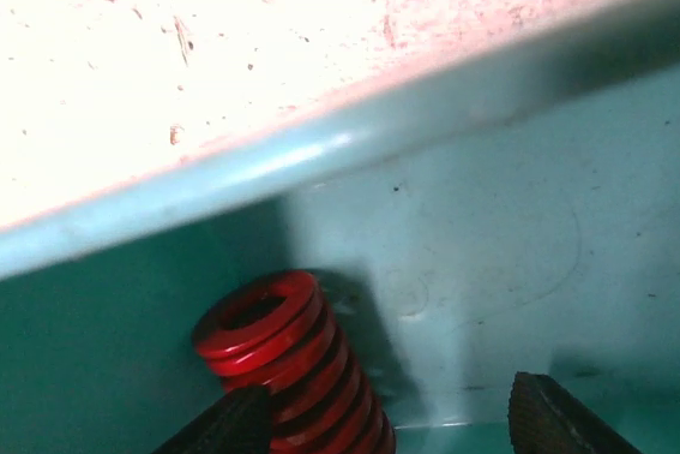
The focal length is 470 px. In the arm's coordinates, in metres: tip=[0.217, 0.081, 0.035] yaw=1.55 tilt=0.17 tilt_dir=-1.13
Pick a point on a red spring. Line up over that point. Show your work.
Red spring: at (274, 334)
Spot straight below the gripper: (397, 325)
Offset right in the image ≈ -0.024 m
Offset up in the image ≈ 0.010 m
Image right, in the arm's axes = (cos(yaw), sin(yaw)) = (cos(1.55), sin(1.55)) = (0.021, 1.000)
Image up, in the arm's axes = (-sin(yaw), cos(yaw)) = (-1.000, 0.021)
Move = offset right × image right + offset up × image up = -0.024 × (0.021, 1.000) + 0.010 × (-1.000, 0.021) = (-0.011, -0.024) m
New position = tip + move = (0.217, 0.081) + (-0.011, -0.024) = (0.206, 0.057) m
Distance to move = √((-0.011)² + (-0.024)²) = 0.026 m
Lined up already (within 0.02 m)? 0.026 ≥ 0.02, so no
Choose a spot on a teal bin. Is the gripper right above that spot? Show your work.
Teal bin: at (542, 207)
Spot straight below the gripper: (397, 325)
Offset right in the image ≈ 0.029 m
Offset up in the image ≈ 0.036 m
Image right, in the arm's axes = (cos(yaw), sin(yaw)) = (cos(1.55), sin(1.55)) = (0.021, 1.000)
Image up, in the arm's axes = (-sin(yaw), cos(yaw)) = (-1.000, 0.021)
Move = offset right × image right + offset up × image up = 0.029 × (0.021, 1.000) + 0.036 × (-1.000, 0.021) = (-0.035, 0.030) m
New position = tip + move = (0.217, 0.081) + (-0.035, 0.030) = (0.182, 0.111) m
Distance to move = √((-0.035)² + 0.030²) = 0.046 m
Lined up (within 0.02 m)? 0.046 ≥ 0.02, so no
